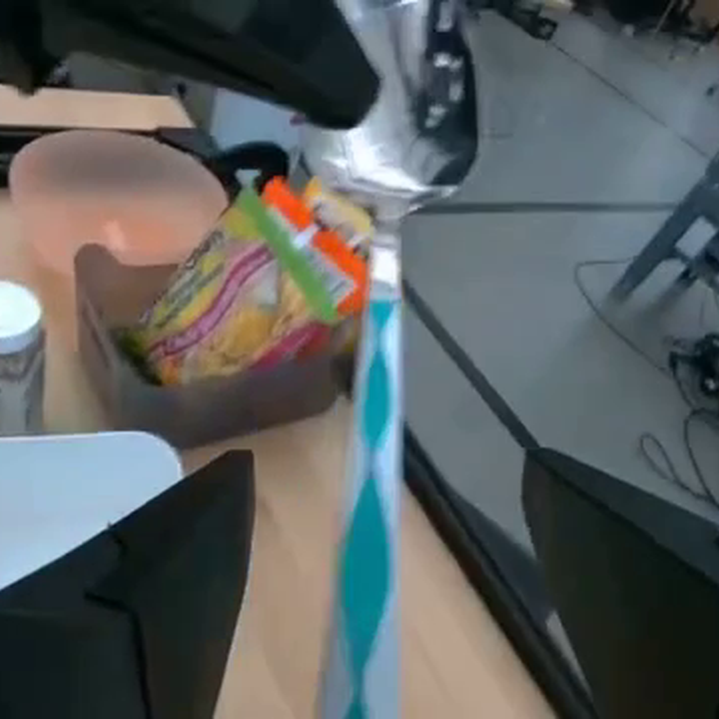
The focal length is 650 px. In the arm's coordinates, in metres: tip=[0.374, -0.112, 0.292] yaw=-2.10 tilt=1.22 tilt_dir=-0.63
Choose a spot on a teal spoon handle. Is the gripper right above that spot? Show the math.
Teal spoon handle: at (370, 498)
Where the gripper would land: (385, 474)
Offset right in the picture: about -0.002 m
Offset up in the picture: about -0.003 m
Picture right, in the arm's axes = (cos(yaw), sin(yaw)) = (cos(-2.10), sin(-2.10)) = (-0.505, -0.863)
Picture up, in the arm's axes = (-sin(yaw), cos(yaw)) = (0.863, -0.505)
Move = offset right * picture right + offset up * picture up = -0.002 * (-0.505, -0.863) + (-0.003) * (0.863, -0.505) = (-0.002, 0.003) m
Target = tip + move = (0.374, -0.112) + (-0.002, 0.003) = (0.372, -0.109) m
Distance to move = sqrt((-0.002)^2 + 0.003^2) = 0.004 m
Lined up (within 0.02 m)? 0.004 < 0.02, so yes
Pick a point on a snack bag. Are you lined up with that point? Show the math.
Snack bag: at (242, 290)
Where the gripper would land: (385, 474)
Offset right in the picture: about -0.018 m
Offset up in the picture: about 0.287 m
Picture right, in the arm's axes = (cos(yaw), sin(yaw)) = (cos(-2.10), sin(-2.10)) = (-0.505, -0.863)
Picture up, in the arm's axes = (-sin(yaw), cos(yaw)) = (0.863, -0.505)
Move = offset right * picture right + offset up * picture up = -0.018 * (-0.505, -0.863) + 0.287 * (0.863, -0.505) = (0.257, -0.129) m
Target = tip + move = (0.374, -0.112) + (0.257, -0.129) = (0.631, -0.241) m
Distance to move = sqrt(0.257^2 + (-0.129)^2) = 0.288 m
Lined up (within 0.02 m)? 0.288 >= 0.02, so no
